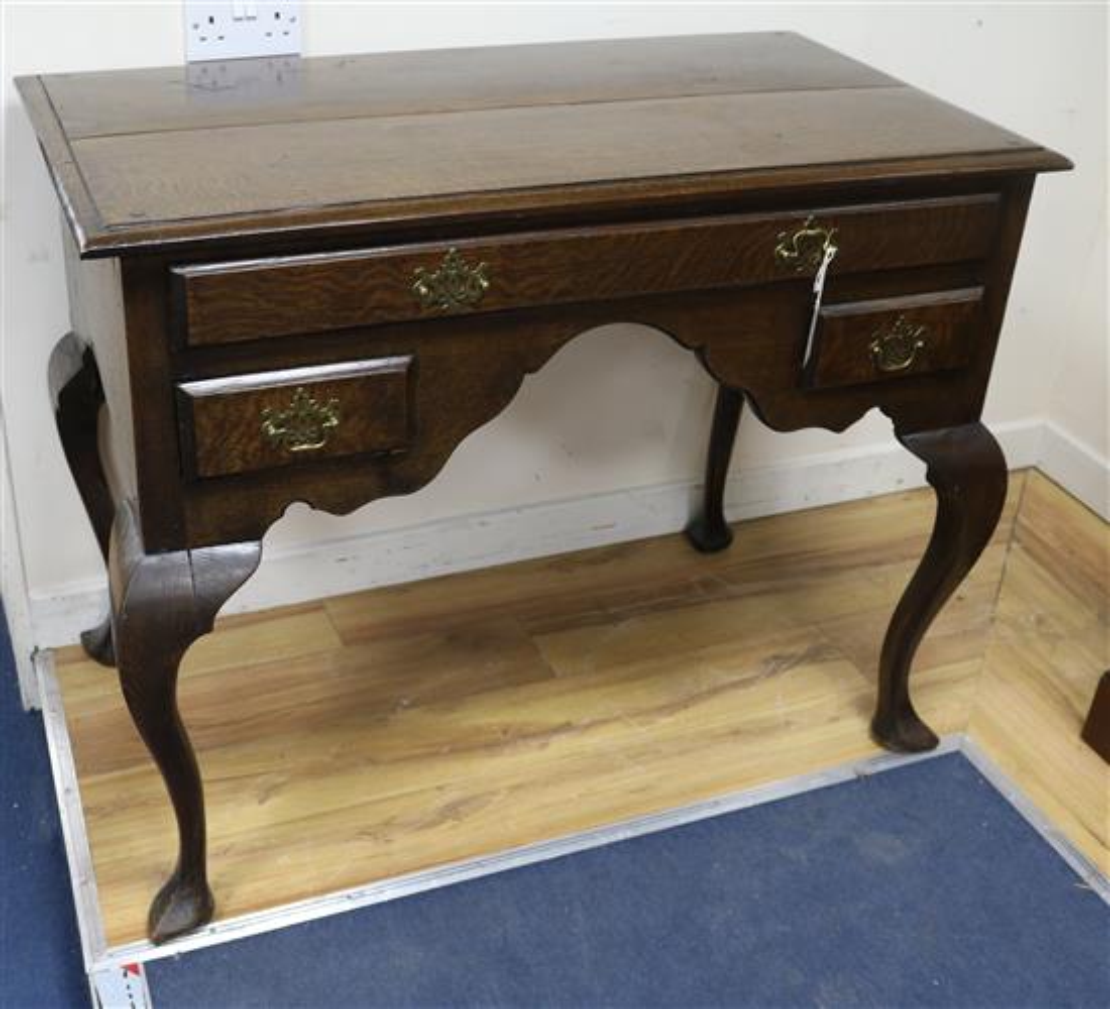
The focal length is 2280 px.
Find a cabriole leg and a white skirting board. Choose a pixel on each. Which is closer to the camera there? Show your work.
Cabriole leg: at (150, 689), depth ~ 215.5 cm
White skirting board: at (539, 533), depth ~ 295.6 cm
Depths: 215.5 < 295.6
Closer to the camera: cabriole leg
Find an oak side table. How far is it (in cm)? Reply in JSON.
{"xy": [479, 275], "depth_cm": 209.7}
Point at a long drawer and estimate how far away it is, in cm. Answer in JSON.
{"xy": [566, 267], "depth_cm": 213.2}
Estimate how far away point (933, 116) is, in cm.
236.8
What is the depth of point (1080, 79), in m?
2.99
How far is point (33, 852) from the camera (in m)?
2.44
